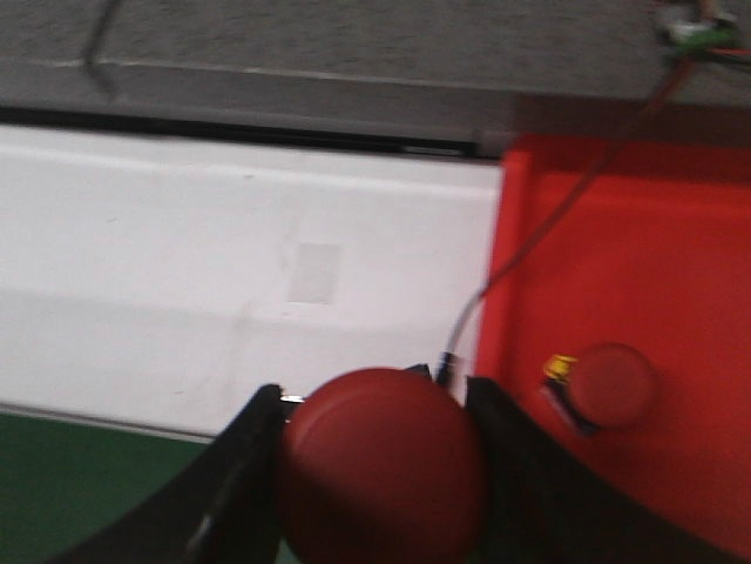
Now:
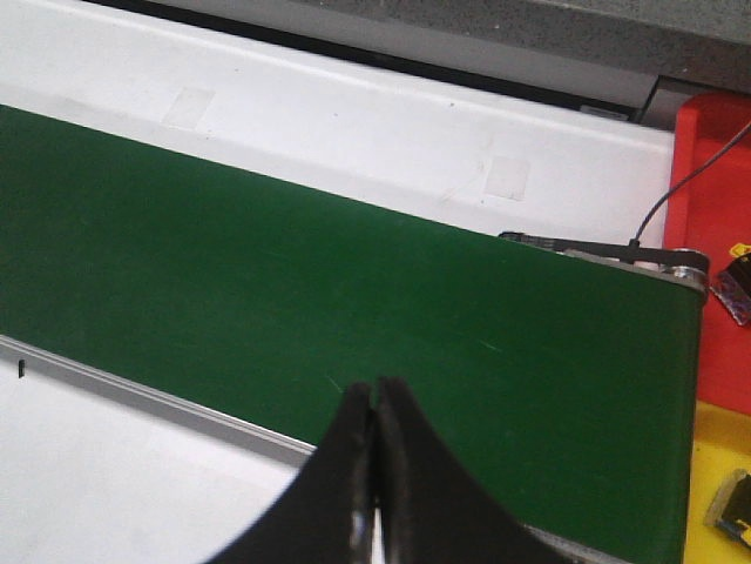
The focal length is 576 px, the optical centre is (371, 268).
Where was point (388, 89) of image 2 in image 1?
[173, 167]
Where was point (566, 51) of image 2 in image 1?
[344, 112]
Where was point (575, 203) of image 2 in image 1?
[396, 298]
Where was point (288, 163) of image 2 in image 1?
[62, 301]
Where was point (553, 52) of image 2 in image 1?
[331, 114]
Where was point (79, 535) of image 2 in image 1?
out of view
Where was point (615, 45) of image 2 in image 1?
[396, 103]
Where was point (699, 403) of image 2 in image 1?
out of view
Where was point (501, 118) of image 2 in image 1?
[307, 185]
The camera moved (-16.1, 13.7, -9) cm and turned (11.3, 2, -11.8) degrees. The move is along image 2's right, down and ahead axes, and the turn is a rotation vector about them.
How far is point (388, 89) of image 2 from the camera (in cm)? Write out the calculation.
Same point in image 1: (173, 167)
Lens distortion: small
With the camera's turn undone = (173, 167) rotated by (-11.3, -2, 11.8) degrees = (168, 240)
Parallax in x = 168 − 388 = -220 px
Pixels from centre = 168 − 371 = -203 px
Depth = (focal length × move right − pixels from centre × move ahead) / parallax = (576 × (-16.1) − (-203) × (-9)) / (-220) = (-9273.6 − 1827) / (-220) = -11100.6 / (-220) = 50.5 cm
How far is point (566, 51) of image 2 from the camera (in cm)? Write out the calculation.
Same point in image 1: (344, 112)
Lens distortion: small
With the camera's turn undone = (344, 112) rotated by (-11.3, -2, 11.8) degrees = (345, 224)
Parallax in x = 345 − 566 = -221 px
Pixels from centre = 345 − 371 = -26 px
Depth = (focal length × move right − pixels from centre × move ahead) / parallax = (576 × (-16.1) − (-26) × (-9)) / (-221) = (-9273.6 − 234) / (-221) = -9507.6 / (-221) = 43.0 cm
